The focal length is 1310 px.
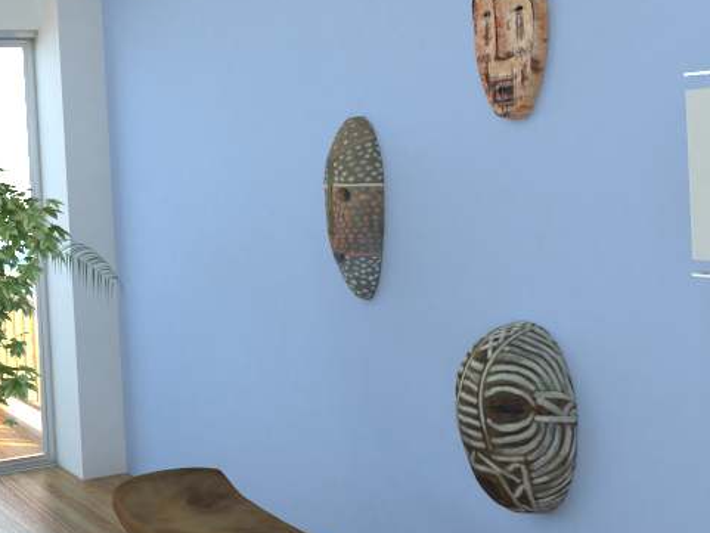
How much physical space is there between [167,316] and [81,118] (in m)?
1.04

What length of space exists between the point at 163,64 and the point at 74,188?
2.85 feet

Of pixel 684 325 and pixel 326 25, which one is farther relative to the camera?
pixel 326 25

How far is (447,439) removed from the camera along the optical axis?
140 inches

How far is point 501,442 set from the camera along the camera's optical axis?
3055 mm

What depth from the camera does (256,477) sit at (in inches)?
184

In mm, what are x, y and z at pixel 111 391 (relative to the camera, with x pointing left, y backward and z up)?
(1079, -5853, -553)

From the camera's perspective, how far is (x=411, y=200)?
11.8ft

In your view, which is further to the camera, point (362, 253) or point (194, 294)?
point (194, 294)

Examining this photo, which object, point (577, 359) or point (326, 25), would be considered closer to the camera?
point (577, 359)

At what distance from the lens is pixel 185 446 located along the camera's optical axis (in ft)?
17.2

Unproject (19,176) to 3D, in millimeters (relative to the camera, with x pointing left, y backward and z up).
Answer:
(1541, -6022, 415)

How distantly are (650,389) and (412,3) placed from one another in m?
1.29

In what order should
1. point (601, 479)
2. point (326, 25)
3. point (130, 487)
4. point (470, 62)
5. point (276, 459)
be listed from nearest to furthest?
point (601, 479) < point (470, 62) < point (130, 487) < point (326, 25) < point (276, 459)

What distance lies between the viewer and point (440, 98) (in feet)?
11.3

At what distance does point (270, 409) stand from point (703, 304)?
2155 mm

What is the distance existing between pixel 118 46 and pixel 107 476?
1.89m

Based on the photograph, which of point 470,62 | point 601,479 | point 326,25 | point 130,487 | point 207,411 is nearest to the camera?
point 601,479

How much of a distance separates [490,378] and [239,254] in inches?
69.4

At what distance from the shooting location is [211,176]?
481cm

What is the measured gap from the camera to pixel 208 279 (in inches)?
193

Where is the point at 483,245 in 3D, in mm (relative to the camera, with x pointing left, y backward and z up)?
(-326, -3322, 53)

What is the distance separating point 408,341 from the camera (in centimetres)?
369
